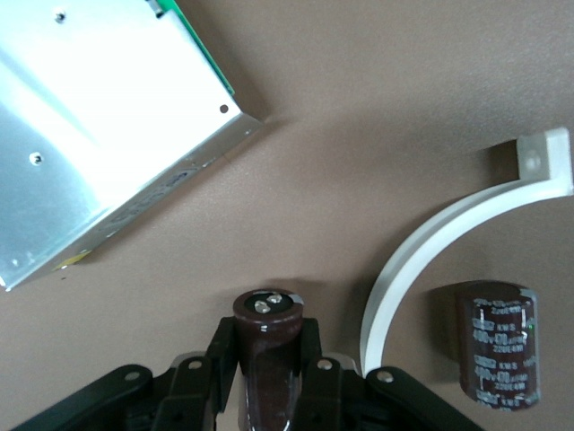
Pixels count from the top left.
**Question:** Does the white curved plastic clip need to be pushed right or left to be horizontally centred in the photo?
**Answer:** left

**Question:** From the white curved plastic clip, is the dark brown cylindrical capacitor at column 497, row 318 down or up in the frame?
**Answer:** down

